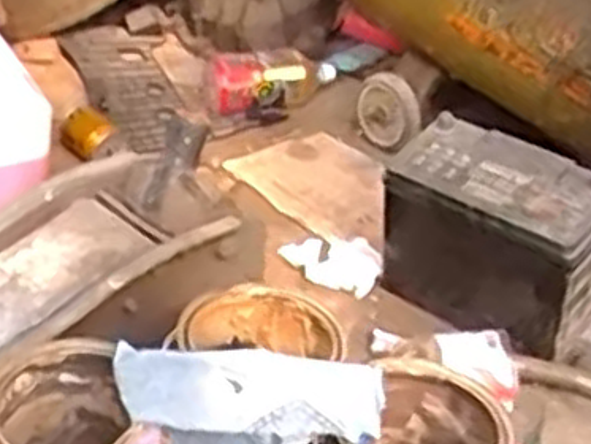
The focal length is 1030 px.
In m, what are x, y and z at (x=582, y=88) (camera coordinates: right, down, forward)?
(0.338, -0.159, 1.272)

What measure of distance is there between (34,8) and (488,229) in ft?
3.265

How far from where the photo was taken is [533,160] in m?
1.181

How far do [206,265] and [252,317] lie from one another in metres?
0.111

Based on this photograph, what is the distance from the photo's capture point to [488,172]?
45.48 inches

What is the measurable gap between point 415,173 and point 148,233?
309 mm

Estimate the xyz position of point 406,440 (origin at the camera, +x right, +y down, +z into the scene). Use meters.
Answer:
(0.107, 0.211, 1.012)

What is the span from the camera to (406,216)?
120.6cm

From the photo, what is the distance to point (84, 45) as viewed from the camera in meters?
1.778

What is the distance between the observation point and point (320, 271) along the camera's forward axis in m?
1.336

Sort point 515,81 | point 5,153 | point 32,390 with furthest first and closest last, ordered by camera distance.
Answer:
point 515,81, point 5,153, point 32,390

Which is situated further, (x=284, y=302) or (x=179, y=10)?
(x=179, y=10)

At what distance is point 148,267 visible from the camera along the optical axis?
1.069 meters

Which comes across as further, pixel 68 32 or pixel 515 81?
pixel 68 32

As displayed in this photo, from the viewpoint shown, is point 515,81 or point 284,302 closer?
point 284,302

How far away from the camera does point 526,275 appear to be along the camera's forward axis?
3.682 feet

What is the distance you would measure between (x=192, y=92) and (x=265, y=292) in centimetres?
73.4

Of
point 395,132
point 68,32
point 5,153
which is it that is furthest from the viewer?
point 68,32

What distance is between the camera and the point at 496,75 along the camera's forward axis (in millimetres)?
1410

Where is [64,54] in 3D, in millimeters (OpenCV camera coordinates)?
(-402, -291, 1770)

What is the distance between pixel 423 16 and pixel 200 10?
48.6cm

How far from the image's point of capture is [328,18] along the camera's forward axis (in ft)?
6.103

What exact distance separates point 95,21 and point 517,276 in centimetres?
108.3
